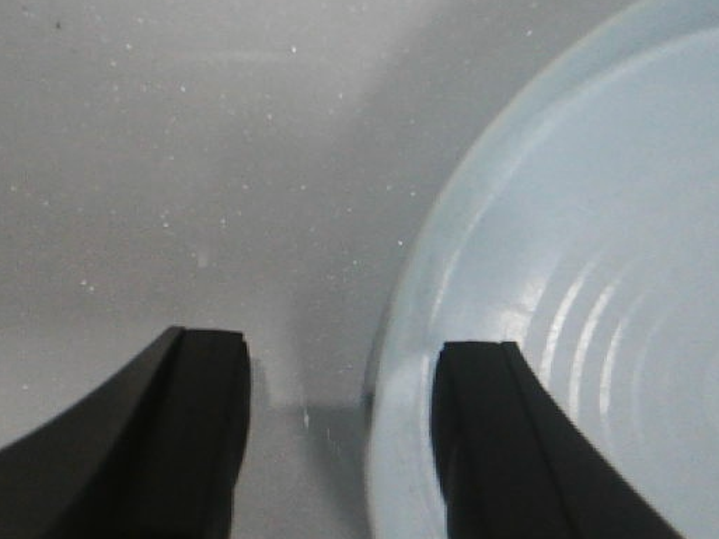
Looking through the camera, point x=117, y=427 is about 84 mm away.
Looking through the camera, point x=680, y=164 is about 148 mm away.
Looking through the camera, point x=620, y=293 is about 153 mm away.
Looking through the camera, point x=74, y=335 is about 140 mm away.
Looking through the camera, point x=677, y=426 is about 162 mm away.
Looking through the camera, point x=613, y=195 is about 148 mm away.
